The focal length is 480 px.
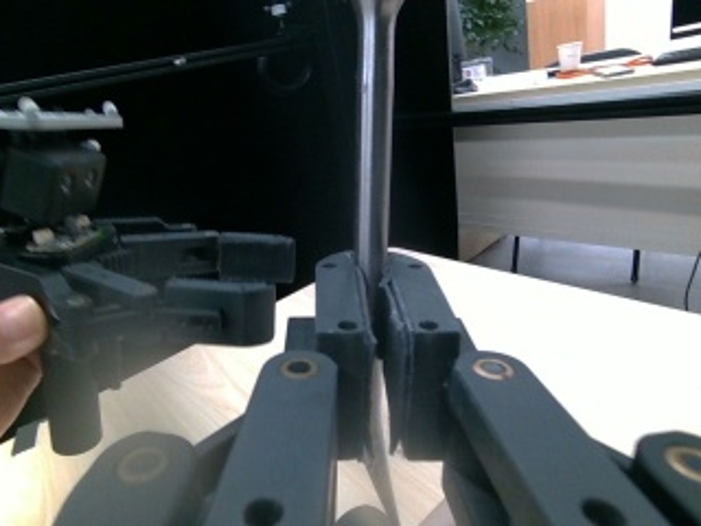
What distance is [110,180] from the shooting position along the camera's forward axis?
120.4 centimetres

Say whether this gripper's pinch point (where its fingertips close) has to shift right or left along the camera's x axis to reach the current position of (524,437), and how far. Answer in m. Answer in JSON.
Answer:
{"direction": "right", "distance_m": 0.017}

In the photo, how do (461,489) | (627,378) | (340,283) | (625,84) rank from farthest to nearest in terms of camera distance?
1. (625,84)
2. (627,378)
3. (340,283)
4. (461,489)

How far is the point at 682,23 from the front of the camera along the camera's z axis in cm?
141.6

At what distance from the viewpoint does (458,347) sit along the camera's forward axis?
0.08m

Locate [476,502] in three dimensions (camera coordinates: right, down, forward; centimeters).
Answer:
(1.8, 3.4, 6.7)

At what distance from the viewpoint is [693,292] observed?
144.5 centimetres

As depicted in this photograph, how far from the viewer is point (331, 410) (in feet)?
0.20

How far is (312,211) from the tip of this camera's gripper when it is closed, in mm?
1567

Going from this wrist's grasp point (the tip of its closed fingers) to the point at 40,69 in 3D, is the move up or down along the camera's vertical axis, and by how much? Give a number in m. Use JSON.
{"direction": "up", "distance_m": 0.453}

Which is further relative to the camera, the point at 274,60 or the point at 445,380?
the point at 274,60

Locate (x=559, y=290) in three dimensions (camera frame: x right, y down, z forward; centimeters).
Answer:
(22.7, 3.0, 52.7)

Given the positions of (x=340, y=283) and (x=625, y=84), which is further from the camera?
(x=625, y=84)

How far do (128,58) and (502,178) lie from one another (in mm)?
1191

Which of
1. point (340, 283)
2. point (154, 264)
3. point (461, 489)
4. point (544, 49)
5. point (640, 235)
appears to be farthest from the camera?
point (544, 49)

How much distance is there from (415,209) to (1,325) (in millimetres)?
1389

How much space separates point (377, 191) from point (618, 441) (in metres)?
0.32

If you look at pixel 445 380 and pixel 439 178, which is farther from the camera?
pixel 439 178

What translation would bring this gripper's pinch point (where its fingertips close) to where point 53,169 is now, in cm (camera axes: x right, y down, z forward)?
(-13.0, -4.6, 8.4)

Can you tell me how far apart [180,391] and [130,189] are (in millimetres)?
918

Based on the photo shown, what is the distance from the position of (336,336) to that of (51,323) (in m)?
0.14

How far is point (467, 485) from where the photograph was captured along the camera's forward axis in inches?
2.79

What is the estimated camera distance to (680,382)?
372mm

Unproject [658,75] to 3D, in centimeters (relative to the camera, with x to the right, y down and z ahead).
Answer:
(74.9, -45.7, 118.8)

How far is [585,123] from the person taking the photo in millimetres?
1371

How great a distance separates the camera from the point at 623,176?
135.2cm

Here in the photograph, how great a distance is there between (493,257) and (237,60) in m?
1.33
